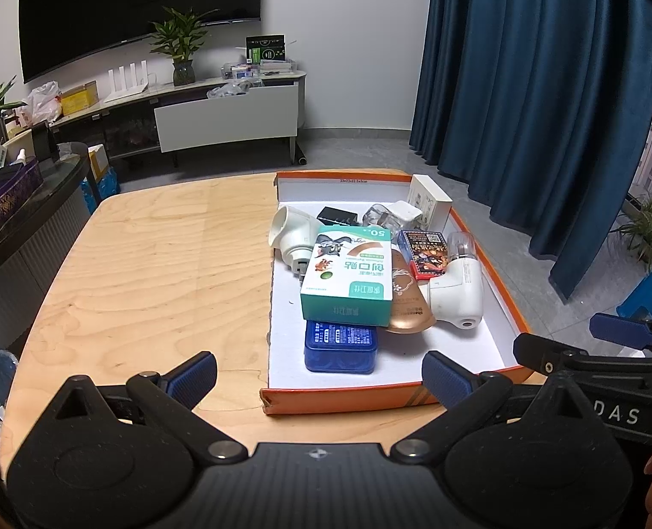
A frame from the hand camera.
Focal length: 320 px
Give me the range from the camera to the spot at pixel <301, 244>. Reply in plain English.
The distance from the camera to the spot at pixel <301, 244> is 13.0 in.

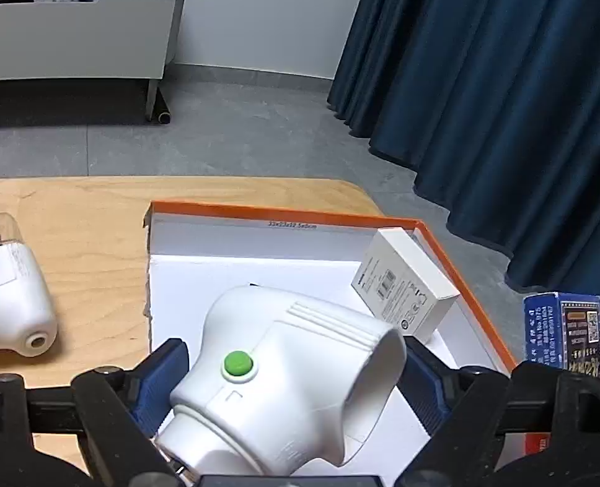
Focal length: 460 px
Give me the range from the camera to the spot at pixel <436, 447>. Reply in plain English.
The distance from the camera to the spot at pixel <436, 447> is 2.7 in.

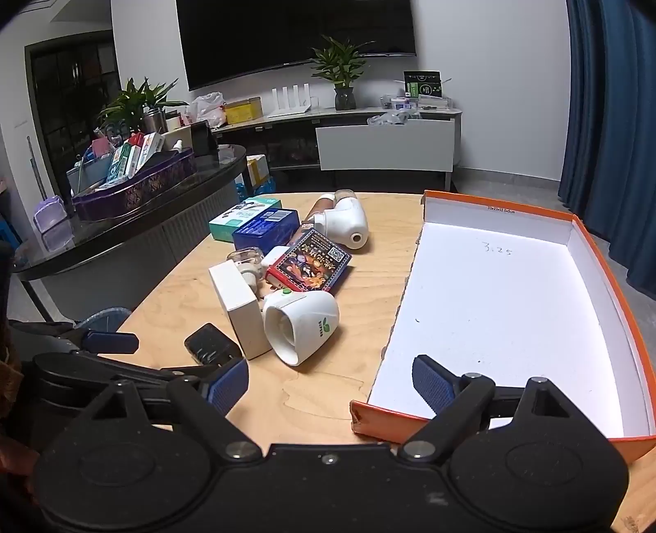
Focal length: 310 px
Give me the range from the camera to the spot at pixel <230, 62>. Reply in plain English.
The distance from the camera to the spot at pixel <230, 62> is 55.7 in.

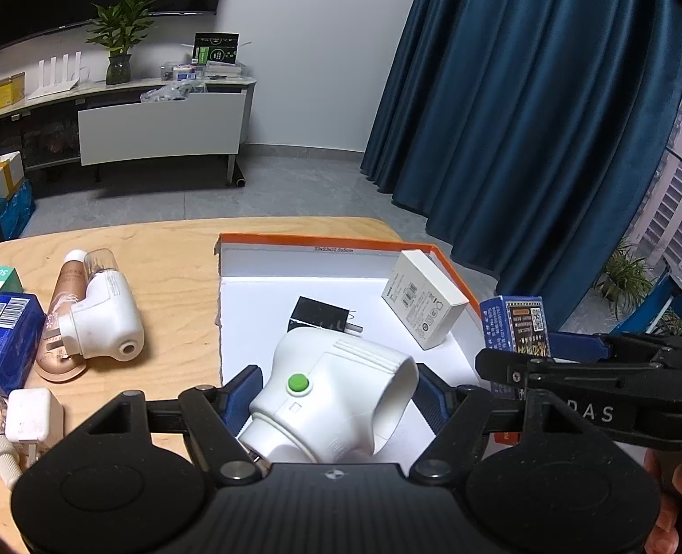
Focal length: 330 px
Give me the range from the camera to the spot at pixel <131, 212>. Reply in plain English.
The distance from the camera to the spot at pixel <131, 212> is 40.0 in.

